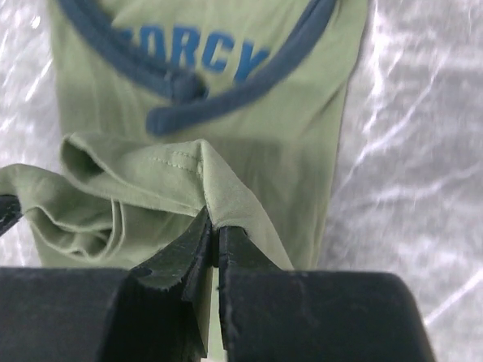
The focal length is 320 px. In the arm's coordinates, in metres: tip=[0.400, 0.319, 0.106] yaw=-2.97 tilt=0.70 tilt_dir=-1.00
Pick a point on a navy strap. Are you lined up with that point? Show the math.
Navy strap: at (178, 85)
Spot straight below the gripper: (261, 172)
Gap right in the picture ≈ -0.058 m
Gap up in the picture ≈ 0.060 m
Picture right, in the arm's axes = (cos(yaw), sin(yaw)) = (cos(-2.97), sin(-2.97)) = (-0.985, -0.171)
Picture up, in the arm's axes = (-sin(yaw), cos(yaw)) = (0.171, -0.985)
Move = gap right × picture right + gap up × picture up = -0.058 × (-0.985, -0.171) + 0.060 × (0.171, -0.985) = (0.067, -0.049) m
Goal = tip + move = (0.400, 0.319) + (0.067, -0.049) = (0.467, 0.270) m
Length of the move = √(0.067² + (-0.049)²) = 0.083 m
Lined up (within 0.02 m)? 0.083 ≥ 0.02, so no
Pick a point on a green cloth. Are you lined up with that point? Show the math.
Green cloth: at (131, 187)
Spot straight below the gripper: (261, 172)
Gap right in the picture ≈ -0.046 m
Gap up in the picture ≈ 0.008 m (measured in the arm's xy plane; from this camera angle, the point appears below the landing spot)
Picture right, in the arm's axes = (cos(yaw), sin(yaw)) = (cos(-2.97), sin(-2.97)) = (-0.985, -0.171)
Picture up, in the arm's axes = (-sin(yaw), cos(yaw)) = (0.171, -0.985)
Move = gap right × picture right + gap up × picture up = -0.046 × (-0.985, -0.171) + 0.008 × (0.171, -0.985) = (0.047, 0.000) m
Goal = tip + move = (0.400, 0.319) + (0.047, 0.000) = (0.447, 0.319) m
Length of the move = √(0.047² + 0.000²) = 0.047 m
Lined up (within 0.02 m)? 0.047 ≥ 0.02, so no
